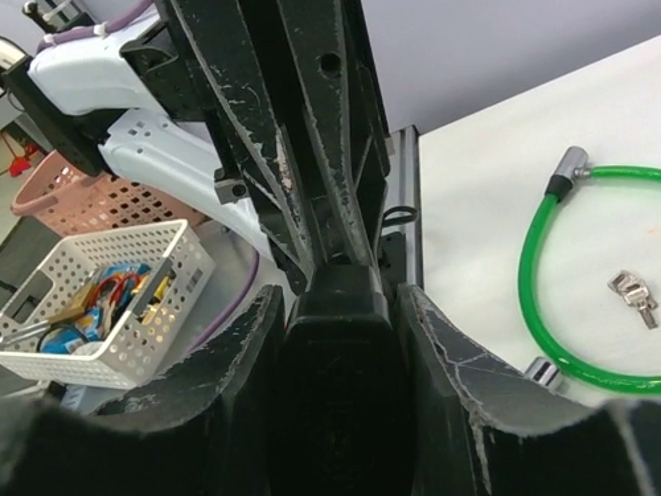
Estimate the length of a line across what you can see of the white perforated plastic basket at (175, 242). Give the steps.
Real span ≈ 25.4 cm
Opposite edges: (46, 378), (178, 220)
Span in the image = √((178 - 46)² + (378 - 220)²) = 206 px
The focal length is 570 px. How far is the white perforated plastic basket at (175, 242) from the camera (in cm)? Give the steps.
Depth = focal length · real span / span in the image = 570 · 25.4 / 206 = 70.3 cm
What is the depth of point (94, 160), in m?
0.53
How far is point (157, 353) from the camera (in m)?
0.67
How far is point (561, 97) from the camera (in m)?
0.64
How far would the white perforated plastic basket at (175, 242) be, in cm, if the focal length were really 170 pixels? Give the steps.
Depth = focal length · real span / span in the image = 170 · 25.4 / 206 = 21.0 cm
